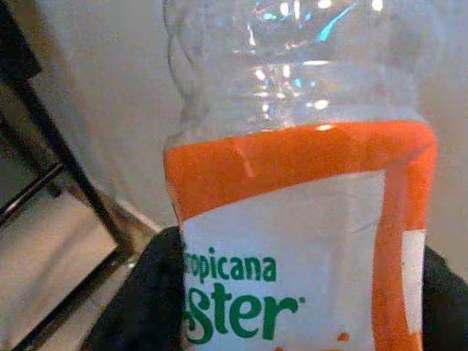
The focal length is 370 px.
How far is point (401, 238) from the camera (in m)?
0.063
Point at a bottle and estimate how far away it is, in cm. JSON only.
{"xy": [299, 160], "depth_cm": 5.8}
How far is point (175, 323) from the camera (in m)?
0.072
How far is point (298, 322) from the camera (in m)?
0.062
